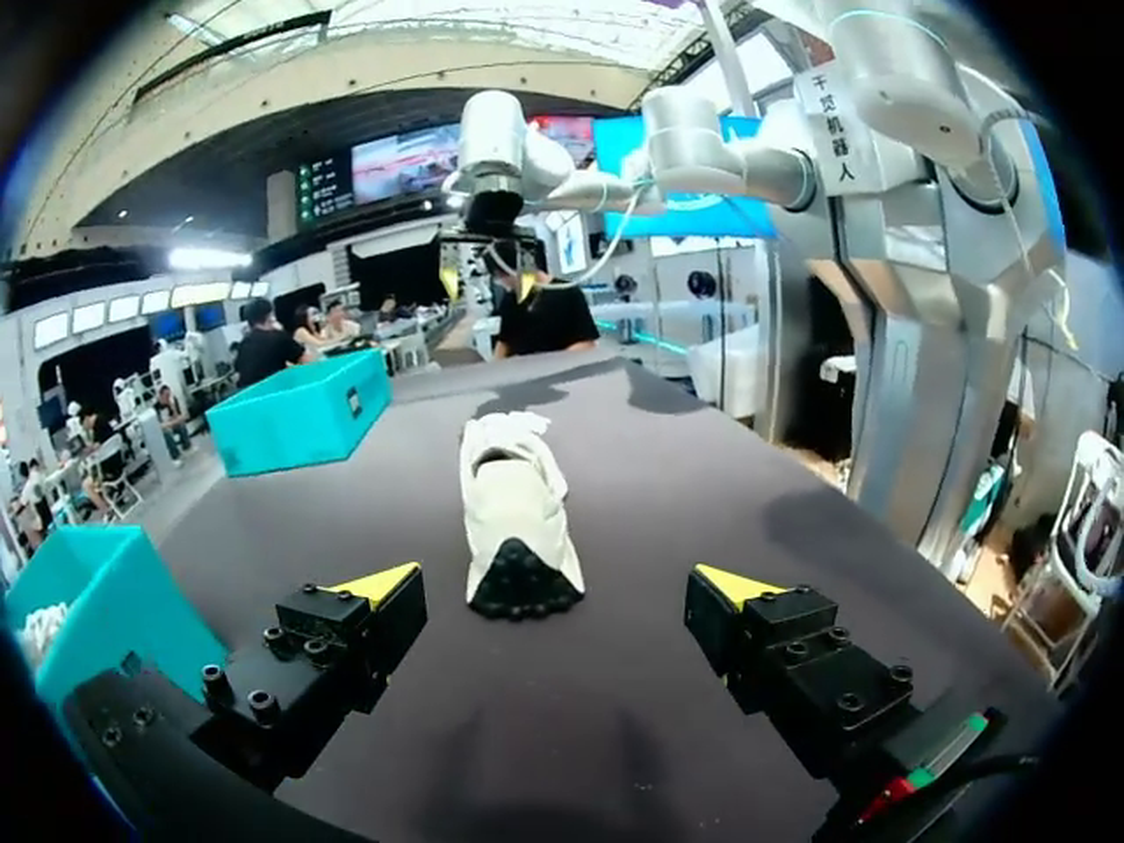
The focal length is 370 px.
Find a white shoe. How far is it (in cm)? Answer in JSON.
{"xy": [524, 571], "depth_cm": 23.2}
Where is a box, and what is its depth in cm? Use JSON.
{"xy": [309, 413], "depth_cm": 50.9}
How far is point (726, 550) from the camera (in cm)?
29.9
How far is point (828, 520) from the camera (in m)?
0.305
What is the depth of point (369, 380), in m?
0.717
